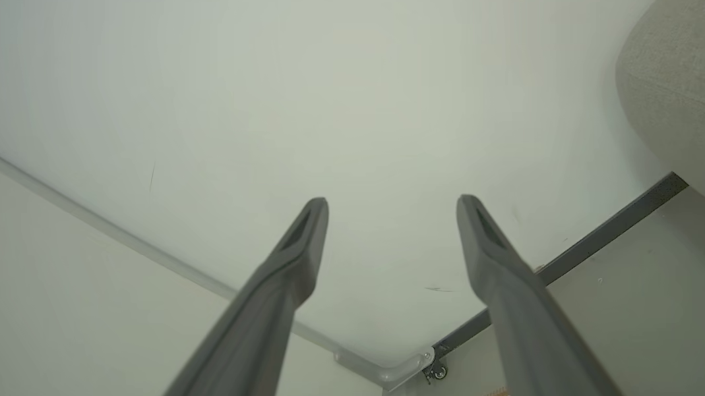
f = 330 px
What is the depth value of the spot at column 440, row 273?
Around 710 millimetres
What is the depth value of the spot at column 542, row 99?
Around 474 millimetres
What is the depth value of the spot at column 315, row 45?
Around 495 millimetres
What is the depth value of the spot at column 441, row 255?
Around 680 millimetres
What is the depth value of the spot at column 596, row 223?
Around 575 millimetres
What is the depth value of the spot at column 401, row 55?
Around 478 millimetres
